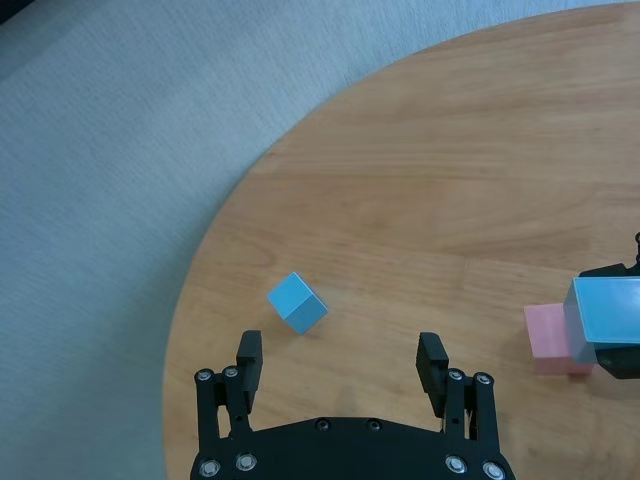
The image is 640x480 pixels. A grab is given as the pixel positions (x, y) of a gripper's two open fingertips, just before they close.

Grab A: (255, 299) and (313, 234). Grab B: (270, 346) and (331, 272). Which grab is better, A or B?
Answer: B

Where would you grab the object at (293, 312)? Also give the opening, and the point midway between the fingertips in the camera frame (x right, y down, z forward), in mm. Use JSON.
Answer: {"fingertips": [[277, 329], [326, 286]], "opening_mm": 52, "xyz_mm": [-11, 52, 317]}

